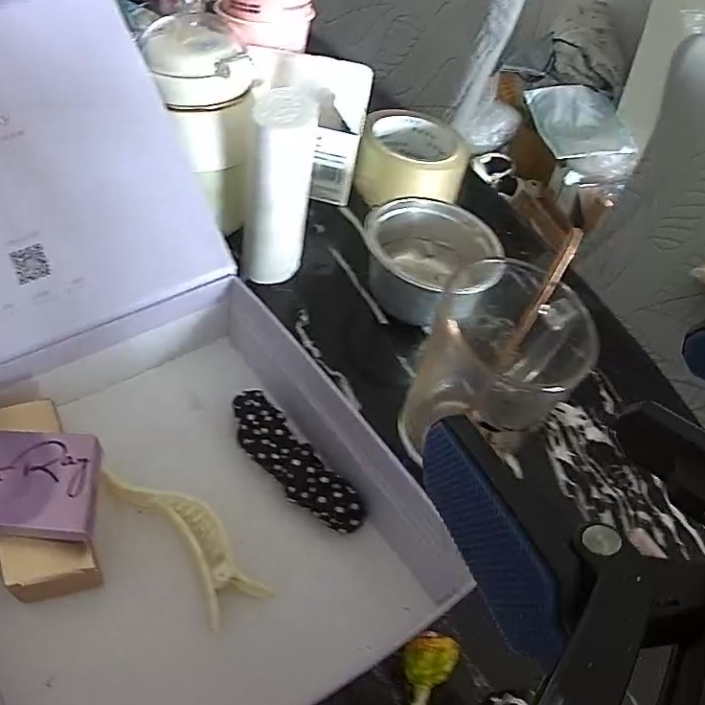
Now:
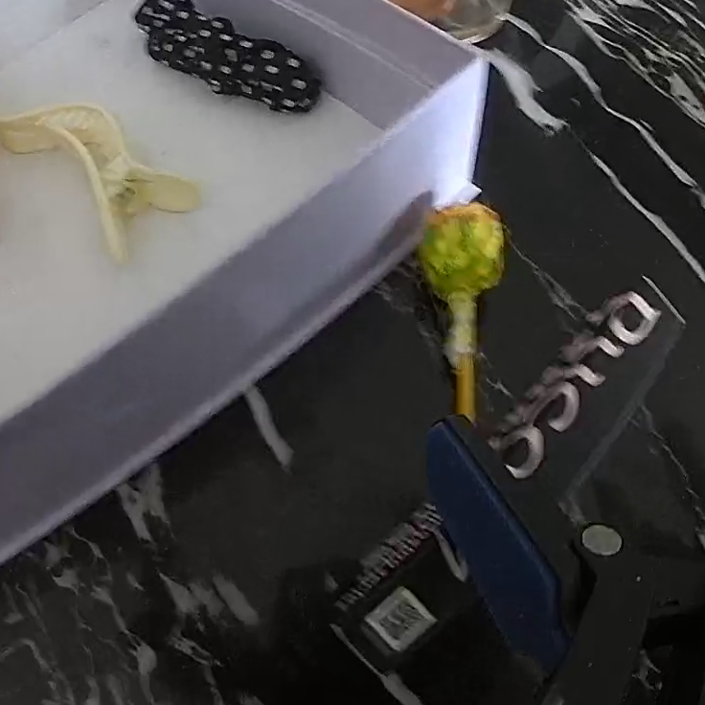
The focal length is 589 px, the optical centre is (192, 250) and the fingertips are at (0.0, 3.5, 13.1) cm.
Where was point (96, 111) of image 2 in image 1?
[205, 510]
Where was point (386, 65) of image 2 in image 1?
[411, 527]
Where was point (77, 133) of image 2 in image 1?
[187, 521]
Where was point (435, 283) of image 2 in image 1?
[410, 678]
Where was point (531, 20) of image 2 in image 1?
[518, 455]
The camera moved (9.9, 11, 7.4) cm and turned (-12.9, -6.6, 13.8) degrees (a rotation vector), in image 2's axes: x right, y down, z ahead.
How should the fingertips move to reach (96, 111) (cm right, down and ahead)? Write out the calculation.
In image 1: (205, 510)
Lens distortion: too large to triangulate
Estimated depth ≈ 21.6 cm
Right of the camera = (x − centre x) × depth ÷ focal length = (96 − 192) × 21.6 ÷ 589 = -3.5 cm
Down from the camera = (y − centre y) × depth ÷ focal length = (111 − 250) × 21.6 ÷ 589 = -5.1 cm
From the fingertips = (right, down, depth) − fingertips = (-3.5, -5.1, 21.6) − (0.0, 3.5, 13.1) = (-3.5, -8.6, 8.5) cm
Would the fingertips close on that exact spot? no
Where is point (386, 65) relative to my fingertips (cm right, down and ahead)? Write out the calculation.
In image 1: (411, 527)
Lens distortion: too large to triangulate
Estimated depth ≈ 17.9 cm
Right of the camera ≈ 6.4 cm
Down from the camera ≈ -6.1 cm
From the fingertips = (right, down, depth) − fingertips = (6.4, -6.1, 17.9) − (0.0, 3.5, 13.1) = (6.4, -9.6, 4.8) cm
Would the fingertips close on that exact spot? no
